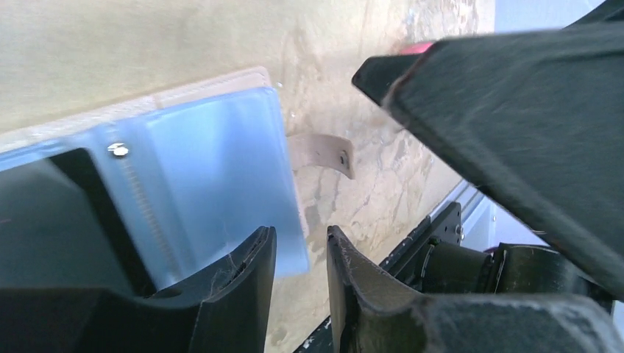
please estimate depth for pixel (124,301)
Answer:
Seen from the camera, pixel (124,301) lies at a depth of 3.8 cm.
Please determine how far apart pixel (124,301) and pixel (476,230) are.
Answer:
The 3D distance between pixel (124,301) and pixel (476,230) comes to 55.1 cm.
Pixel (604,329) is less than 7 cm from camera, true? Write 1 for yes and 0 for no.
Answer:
1
